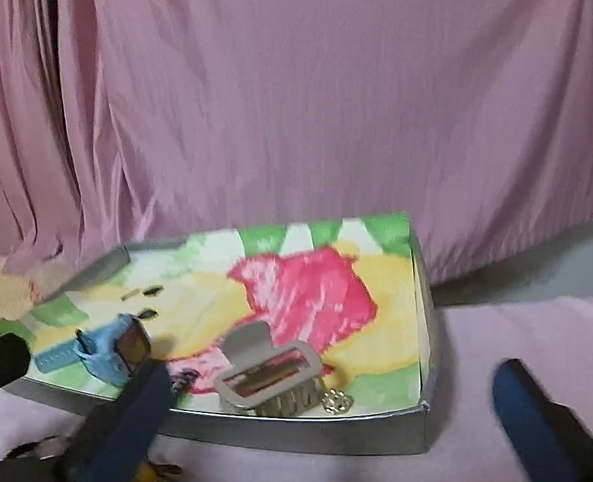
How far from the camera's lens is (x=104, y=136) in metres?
1.003

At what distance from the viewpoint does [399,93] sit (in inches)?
35.74

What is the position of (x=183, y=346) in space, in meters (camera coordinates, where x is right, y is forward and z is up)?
(-0.090, 0.299, -0.082)

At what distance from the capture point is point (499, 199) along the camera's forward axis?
0.896 meters

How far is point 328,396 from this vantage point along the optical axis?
21.7 cm

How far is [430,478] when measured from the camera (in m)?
0.163

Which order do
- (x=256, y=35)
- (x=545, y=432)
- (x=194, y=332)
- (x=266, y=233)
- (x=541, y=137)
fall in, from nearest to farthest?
(x=545, y=432) → (x=194, y=332) → (x=266, y=233) → (x=541, y=137) → (x=256, y=35)

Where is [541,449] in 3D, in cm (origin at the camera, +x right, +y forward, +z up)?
(5.6, 7.1, -4.9)

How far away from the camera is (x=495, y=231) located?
0.938 metres

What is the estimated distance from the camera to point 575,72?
2.548 feet

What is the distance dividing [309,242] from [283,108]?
65.6 centimetres

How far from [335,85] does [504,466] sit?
3.010 ft

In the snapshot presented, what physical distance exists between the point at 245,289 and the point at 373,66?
743mm

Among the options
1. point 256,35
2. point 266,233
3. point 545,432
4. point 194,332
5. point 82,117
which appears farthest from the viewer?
point 82,117

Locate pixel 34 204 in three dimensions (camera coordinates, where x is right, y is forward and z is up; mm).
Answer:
(-1171, 1503, 167)

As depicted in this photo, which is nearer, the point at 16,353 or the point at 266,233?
the point at 16,353

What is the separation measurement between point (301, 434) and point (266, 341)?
0.216 feet

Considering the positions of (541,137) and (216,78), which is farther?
(216,78)

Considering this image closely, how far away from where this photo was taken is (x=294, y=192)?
3.326ft

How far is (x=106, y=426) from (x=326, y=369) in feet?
0.616

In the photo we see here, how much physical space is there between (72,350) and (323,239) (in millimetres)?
257

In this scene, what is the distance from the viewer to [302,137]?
0.976m

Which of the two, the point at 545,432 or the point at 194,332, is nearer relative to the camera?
the point at 545,432
